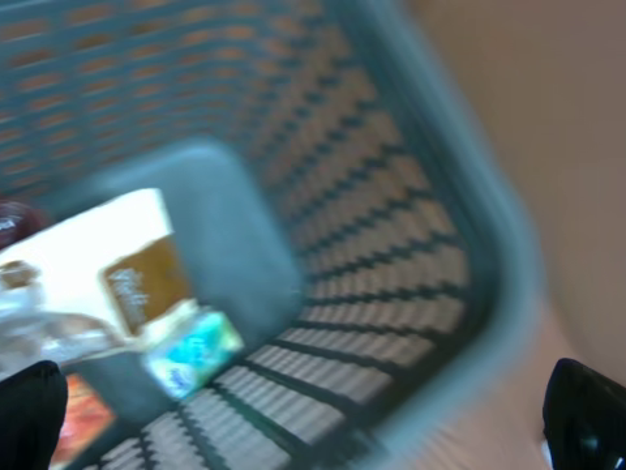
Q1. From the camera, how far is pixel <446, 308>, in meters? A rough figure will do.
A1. It's roughly 0.28 m from the lens.

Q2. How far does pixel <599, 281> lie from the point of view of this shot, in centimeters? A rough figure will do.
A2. 59 cm or so.

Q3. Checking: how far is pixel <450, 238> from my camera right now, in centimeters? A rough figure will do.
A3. Looks like 28 cm.

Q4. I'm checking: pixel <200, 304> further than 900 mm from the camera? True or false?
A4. False.

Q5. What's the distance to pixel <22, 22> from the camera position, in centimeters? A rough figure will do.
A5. The depth is 21 cm.

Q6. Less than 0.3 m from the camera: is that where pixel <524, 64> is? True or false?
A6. False.

